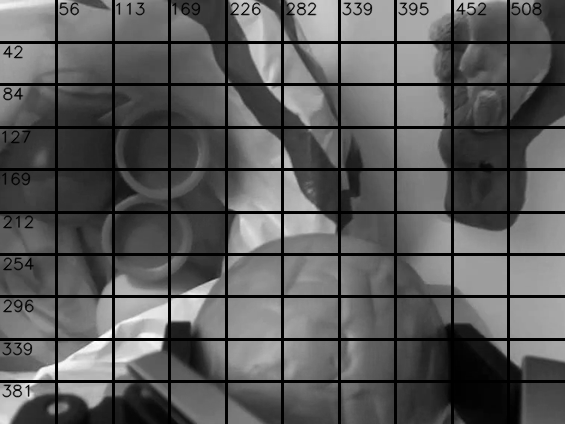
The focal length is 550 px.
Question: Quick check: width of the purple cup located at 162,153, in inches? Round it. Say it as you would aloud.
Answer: two inches

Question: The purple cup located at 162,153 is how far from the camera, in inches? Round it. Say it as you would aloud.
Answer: twelve inches

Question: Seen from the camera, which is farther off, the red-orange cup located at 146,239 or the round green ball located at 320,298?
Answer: the red-orange cup

